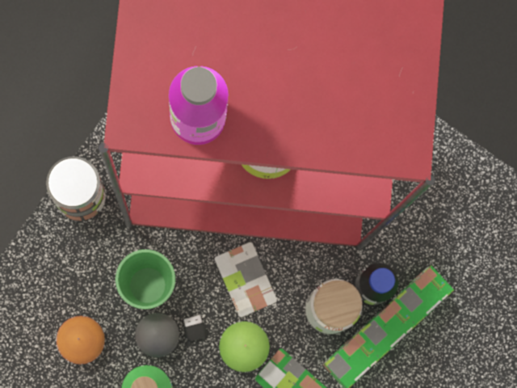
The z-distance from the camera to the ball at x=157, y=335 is 1.78 meters.
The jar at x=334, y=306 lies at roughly 1.74 meters from the camera.
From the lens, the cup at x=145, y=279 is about 1.84 meters away.
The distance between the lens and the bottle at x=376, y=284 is 1.76 meters.
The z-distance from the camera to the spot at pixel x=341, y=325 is 1.74 meters.
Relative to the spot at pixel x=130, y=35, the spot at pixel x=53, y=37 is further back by 1.43 meters.
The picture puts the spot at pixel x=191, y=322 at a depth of 1.83 meters.
